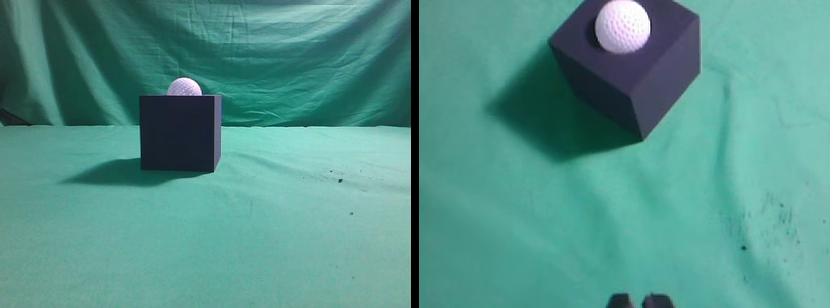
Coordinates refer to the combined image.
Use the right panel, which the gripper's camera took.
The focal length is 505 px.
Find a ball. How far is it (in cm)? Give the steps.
Pixel: (622, 26)
Edge pixels: (595, 26), (650, 26)
Span in the image = 650 - 595 = 55 px
True span ~ 4.0 cm
Depth = focal length * true span / span in the image = 505 * 4.0 / 55 = 36.7 cm
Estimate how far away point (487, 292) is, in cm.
40.1
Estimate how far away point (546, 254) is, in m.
0.41
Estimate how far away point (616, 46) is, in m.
0.36
